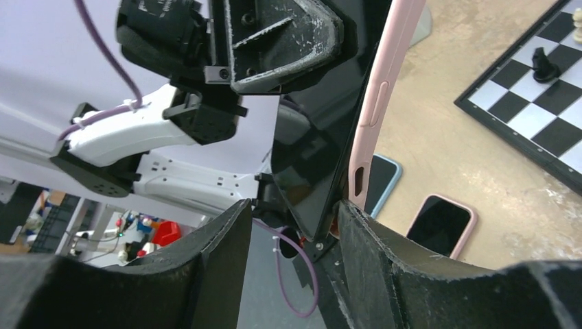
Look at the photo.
The surface at (x=443, y=95) and the surface at (x=495, y=14) sit about 14.5 centimeters from each other.
The distance separating the surface at (x=143, y=142) and the surface at (x=546, y=173) is roughly 47.6 centimeters.
The scene depth at the surface at (x=443, y=95) is 48.6 centimeters.
The depth of the surface at (x=546, y=173) is 33.9 centimeters.
The surface at (x=495, y=14) appears at a camera distance of 46.4 centimeters.
In this image, the depth of the surface at (x=524, y=149) is roughly 34.8 centimeters.
